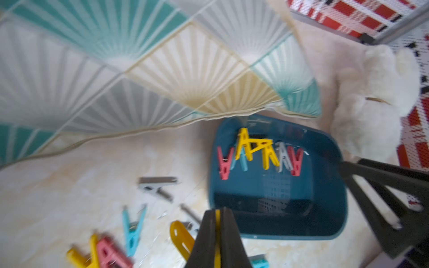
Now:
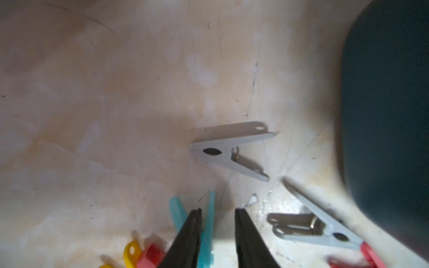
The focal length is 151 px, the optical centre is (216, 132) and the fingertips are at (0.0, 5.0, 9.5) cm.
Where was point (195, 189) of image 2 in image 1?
[136, 207]
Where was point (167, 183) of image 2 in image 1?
[122, 202]
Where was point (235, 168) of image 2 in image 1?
[158, 197]
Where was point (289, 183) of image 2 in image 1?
[183, 206]
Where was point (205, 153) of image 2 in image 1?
[145, 189]
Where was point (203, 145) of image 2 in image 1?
[145, 185]
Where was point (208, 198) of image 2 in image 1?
[142, 211]
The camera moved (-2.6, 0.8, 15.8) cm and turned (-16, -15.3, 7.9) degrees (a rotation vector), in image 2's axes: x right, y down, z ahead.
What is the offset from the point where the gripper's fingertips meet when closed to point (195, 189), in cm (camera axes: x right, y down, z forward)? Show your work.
Same point in image 1: (136, 207)
Lens distortion: small, but non-square pixels can throw off triangulation
Depth ≈ 10.7 cm
Right of the camera ≈ -1.4 cm
Down from the camera ≈ 3.8 cm
From the fingertips = (right, down, depth) - fingertips = (-1.4, 3.8, 10.7) - (0.0, 5.0, 9.5) = (-1.4, -1.2, 1.2) cm
Is that point where the fingertips would close? no
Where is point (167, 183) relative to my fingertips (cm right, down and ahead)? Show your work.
Same point in image 1: (122, 202)
Lens distortion: small, but non-square pixels can throw off triangulation
Depth ≈ 10.7 cm
Right of the camera ≈ -3.5 cm
Down from the camera ≈ 3.4 cm
From the fingertips = (right, down, depth) - fingertips = (-3.5, 3.4, 10.7) - (0.0, 5.0, 9.5) = (-3.5, -1.6, 1.2) cm
Is that point where the fingertips would close? no
